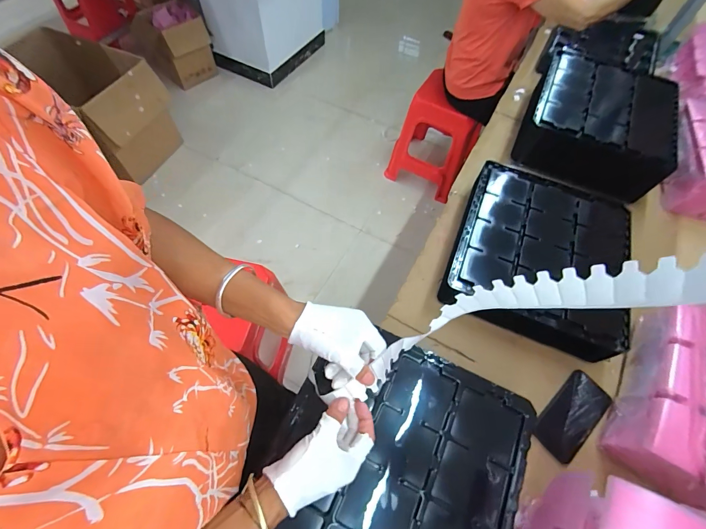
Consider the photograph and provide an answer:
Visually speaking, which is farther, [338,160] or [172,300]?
[338,160]

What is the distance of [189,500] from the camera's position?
11.21 inches

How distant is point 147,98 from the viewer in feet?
4.98

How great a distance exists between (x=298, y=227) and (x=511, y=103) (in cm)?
104.4

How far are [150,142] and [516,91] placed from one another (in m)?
1.66

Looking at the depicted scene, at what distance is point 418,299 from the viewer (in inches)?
27.77

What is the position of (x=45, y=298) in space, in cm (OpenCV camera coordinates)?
(-17.2, 1.9, 18.5)

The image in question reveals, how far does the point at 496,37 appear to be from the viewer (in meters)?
1.19

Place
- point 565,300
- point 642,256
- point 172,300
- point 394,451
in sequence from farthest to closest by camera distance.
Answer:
point 642,256 > point 394,451 > point 172,300 > point 565,300

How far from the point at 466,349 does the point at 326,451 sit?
39.4 centimetres

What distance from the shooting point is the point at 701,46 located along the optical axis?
100.4 cm

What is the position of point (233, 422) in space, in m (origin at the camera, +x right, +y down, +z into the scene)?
(-0.135, 0.179, 0.375)

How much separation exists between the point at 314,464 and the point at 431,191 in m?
1.55

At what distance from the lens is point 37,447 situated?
169 mm

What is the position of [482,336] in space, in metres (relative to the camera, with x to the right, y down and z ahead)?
(0.263, 0.148, 0.675)

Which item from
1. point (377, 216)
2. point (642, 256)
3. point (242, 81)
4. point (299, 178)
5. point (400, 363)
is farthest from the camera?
point (242, 81)

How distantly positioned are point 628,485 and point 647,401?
0.25 m

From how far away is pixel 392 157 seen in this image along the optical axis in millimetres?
1766

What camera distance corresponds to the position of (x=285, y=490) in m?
0.34

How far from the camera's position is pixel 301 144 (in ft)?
6.56

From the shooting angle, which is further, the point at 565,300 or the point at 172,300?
the point at 172,300

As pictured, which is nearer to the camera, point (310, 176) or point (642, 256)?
point (642, 256)

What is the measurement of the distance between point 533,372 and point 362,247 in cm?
107.9
